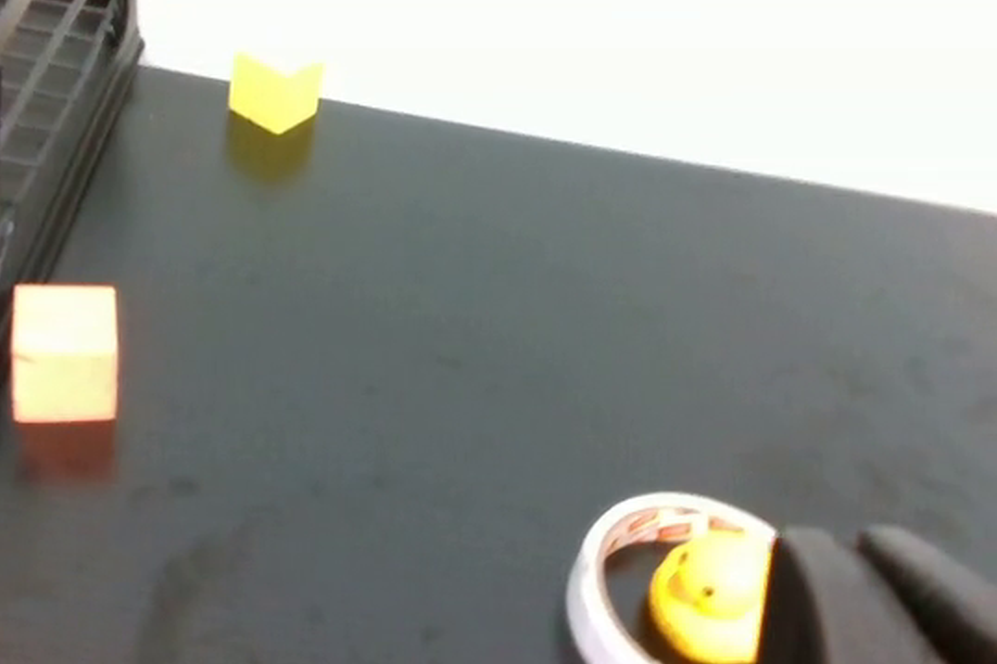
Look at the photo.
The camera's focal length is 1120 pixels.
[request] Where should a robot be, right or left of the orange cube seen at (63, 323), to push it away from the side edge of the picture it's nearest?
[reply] Left.
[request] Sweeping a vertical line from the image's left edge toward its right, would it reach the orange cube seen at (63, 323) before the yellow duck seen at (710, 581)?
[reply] Yes.
